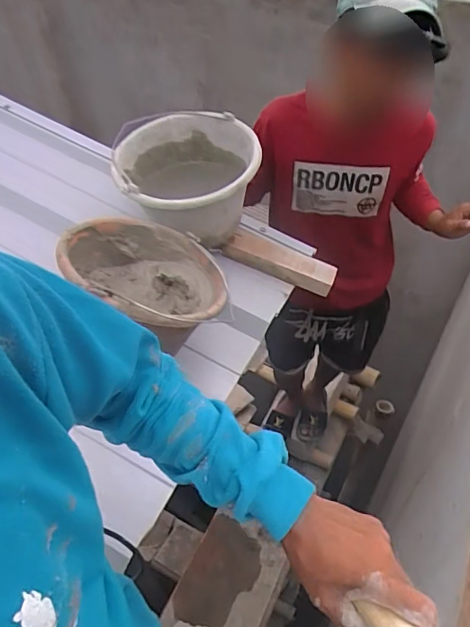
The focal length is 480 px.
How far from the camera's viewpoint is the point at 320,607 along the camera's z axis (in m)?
0.395

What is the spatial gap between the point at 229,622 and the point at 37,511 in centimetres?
170.1

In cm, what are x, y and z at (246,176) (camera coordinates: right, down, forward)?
(1.8, -22.5, 78.3)

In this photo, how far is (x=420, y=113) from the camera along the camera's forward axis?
41.44 inches

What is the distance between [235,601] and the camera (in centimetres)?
171.7

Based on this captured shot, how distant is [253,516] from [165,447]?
10.2 centimetres

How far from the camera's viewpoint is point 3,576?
225 mm

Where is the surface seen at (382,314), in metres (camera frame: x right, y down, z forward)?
(0.424, 0.003, 1.369)

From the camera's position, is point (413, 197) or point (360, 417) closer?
point (413, 197)

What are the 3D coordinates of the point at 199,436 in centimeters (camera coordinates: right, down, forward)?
(-3.2, 11.3, 43.8)

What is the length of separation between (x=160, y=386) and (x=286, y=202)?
0.854 metres

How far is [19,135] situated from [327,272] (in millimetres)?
710

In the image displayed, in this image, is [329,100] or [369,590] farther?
[329,100]

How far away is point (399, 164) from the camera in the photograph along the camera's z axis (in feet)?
3.481

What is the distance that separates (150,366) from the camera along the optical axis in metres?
0.429

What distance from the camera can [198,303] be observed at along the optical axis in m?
0.708

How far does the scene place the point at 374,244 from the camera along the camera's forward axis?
1.221 metres

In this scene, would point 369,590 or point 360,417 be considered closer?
point 369,590

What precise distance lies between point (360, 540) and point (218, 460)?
0.442 ft

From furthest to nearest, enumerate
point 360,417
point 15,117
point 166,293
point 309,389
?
point 360,417
point 309,389
point 15,117
point 166,293

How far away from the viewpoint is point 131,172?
34.22 inches

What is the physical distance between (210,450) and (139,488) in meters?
0.286

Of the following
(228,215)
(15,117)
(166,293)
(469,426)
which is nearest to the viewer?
(166,293)
